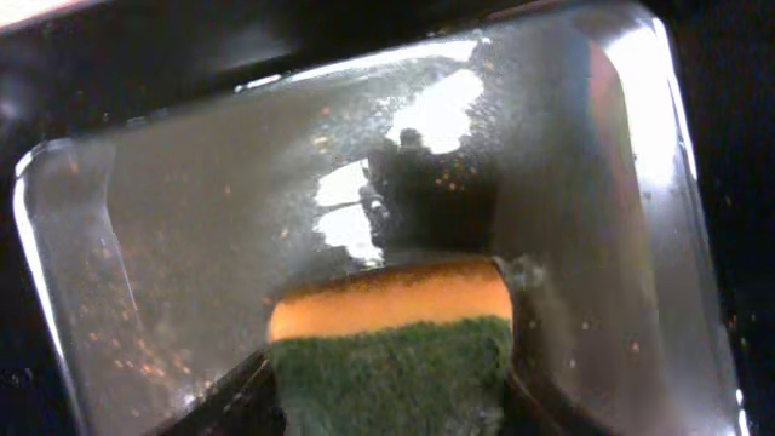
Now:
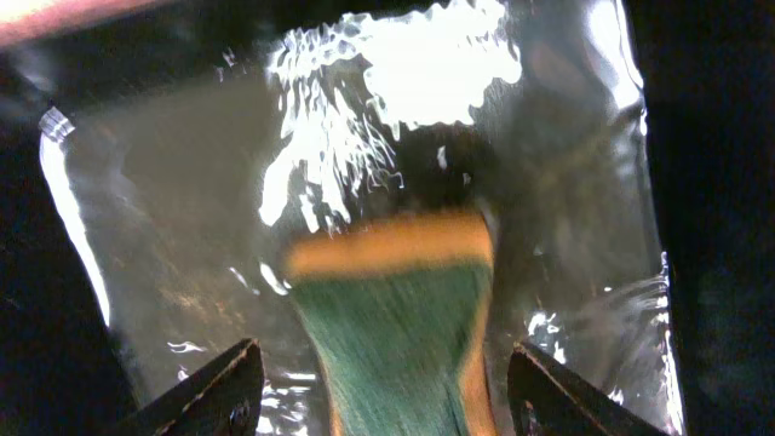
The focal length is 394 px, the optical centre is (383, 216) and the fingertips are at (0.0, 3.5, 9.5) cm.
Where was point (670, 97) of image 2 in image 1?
[725, 138]
